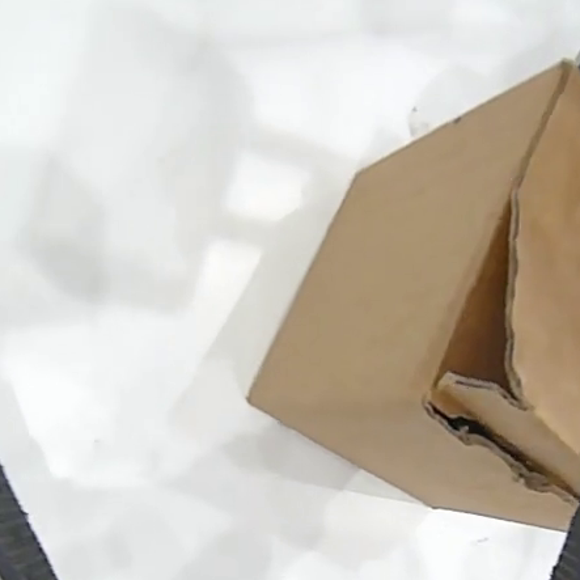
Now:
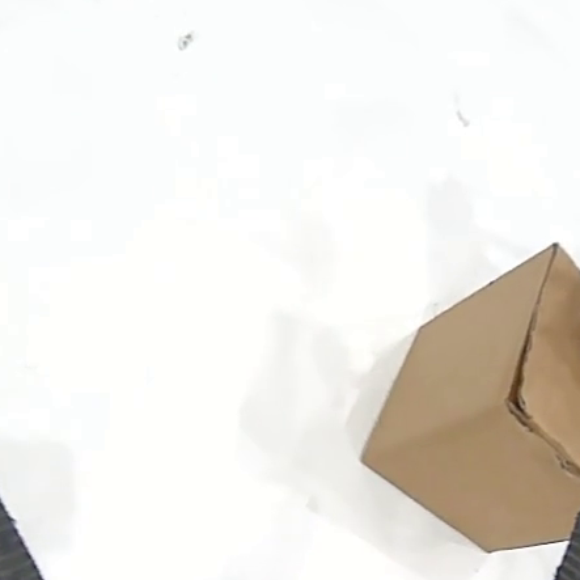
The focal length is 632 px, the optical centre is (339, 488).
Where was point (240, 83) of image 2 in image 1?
out of view
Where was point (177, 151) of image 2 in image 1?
out of view
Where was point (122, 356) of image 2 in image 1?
out of view
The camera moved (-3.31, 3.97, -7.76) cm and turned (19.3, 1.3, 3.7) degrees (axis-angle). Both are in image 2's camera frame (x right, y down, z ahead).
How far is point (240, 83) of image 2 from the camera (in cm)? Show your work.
Same point in image 1: out of view, so can't triangulate
Depth by eye ~ 26.9 cm
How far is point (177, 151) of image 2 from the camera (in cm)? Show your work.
Same point in image 1: out of view, so can't triangulate
Depth by eye ~ 24.6 cm
